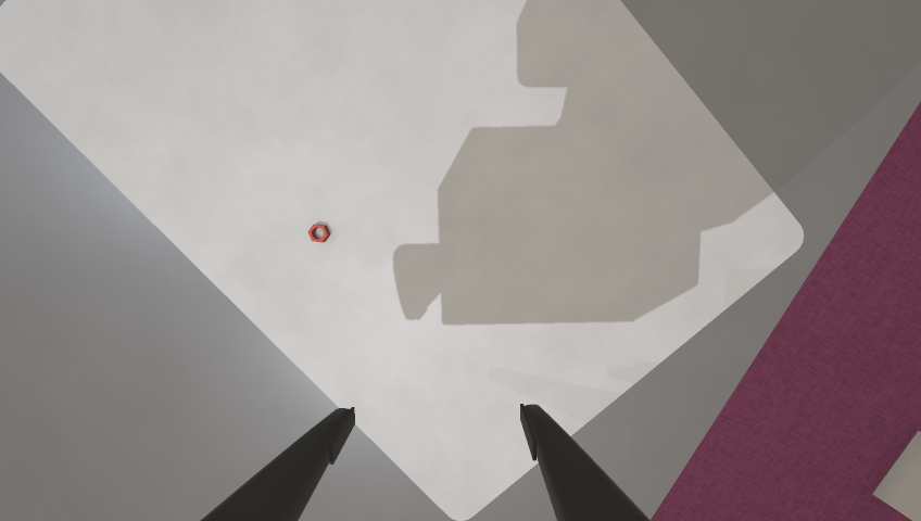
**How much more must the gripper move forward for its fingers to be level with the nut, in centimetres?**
7.2

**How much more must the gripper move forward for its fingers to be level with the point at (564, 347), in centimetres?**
7.6

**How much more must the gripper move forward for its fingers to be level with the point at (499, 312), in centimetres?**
7.6

